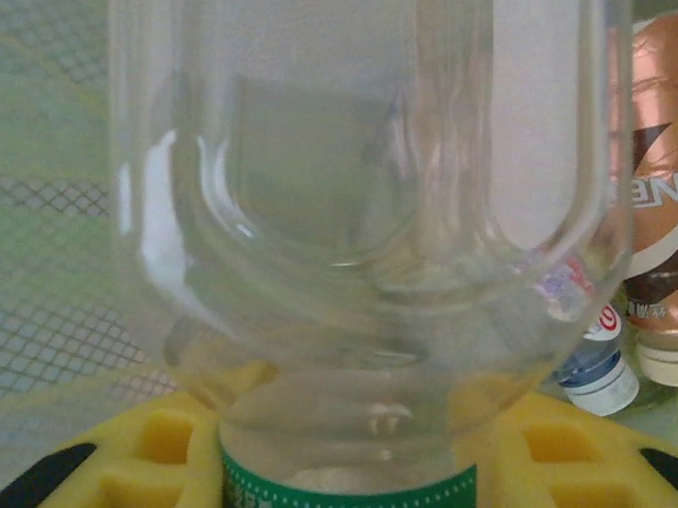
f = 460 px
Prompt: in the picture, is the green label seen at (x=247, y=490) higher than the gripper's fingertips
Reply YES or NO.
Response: NO.

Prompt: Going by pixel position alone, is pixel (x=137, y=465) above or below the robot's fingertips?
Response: Below.

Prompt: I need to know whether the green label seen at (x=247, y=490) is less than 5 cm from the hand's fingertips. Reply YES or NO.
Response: YES.

